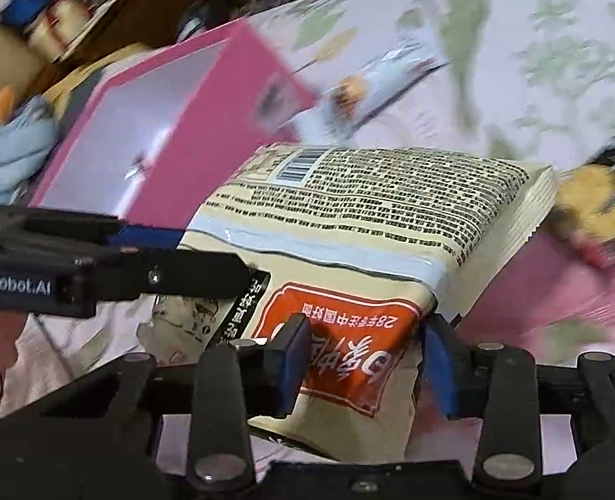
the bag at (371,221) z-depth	16.0 centimeters
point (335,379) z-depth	13.2 centimeters
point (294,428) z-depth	13.0 centimeters
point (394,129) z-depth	34.9 centimeters
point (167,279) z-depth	17.3 centimeters
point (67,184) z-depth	54.4 centimeters
